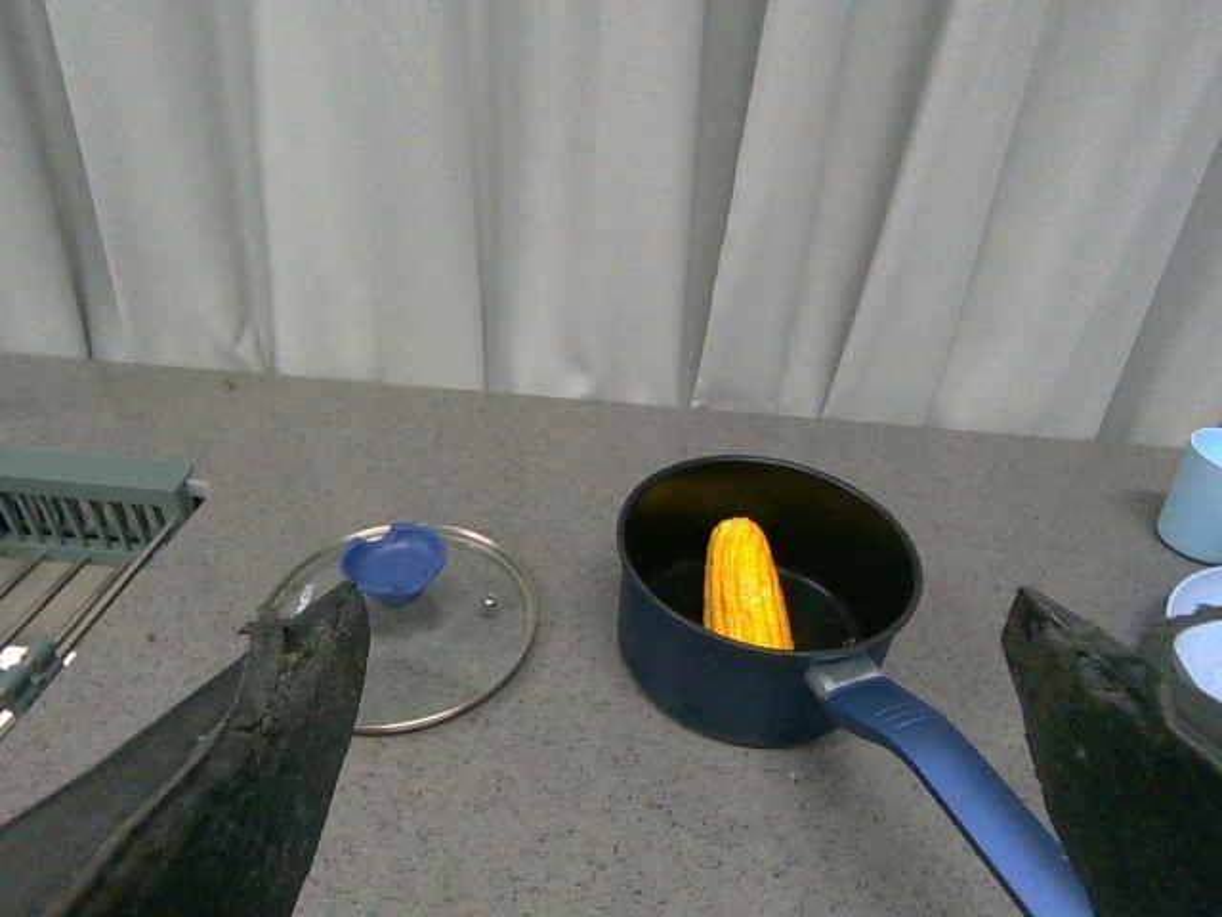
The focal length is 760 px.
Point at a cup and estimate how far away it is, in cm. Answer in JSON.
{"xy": [1190, 520], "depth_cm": 57.7}
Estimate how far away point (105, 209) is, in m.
0.652
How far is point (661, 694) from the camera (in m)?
0.426
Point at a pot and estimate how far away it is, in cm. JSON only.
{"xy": [846, 558], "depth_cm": 48.6}
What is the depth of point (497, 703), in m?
0.433
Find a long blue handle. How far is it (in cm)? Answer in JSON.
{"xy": [871, 705], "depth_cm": 33.9}
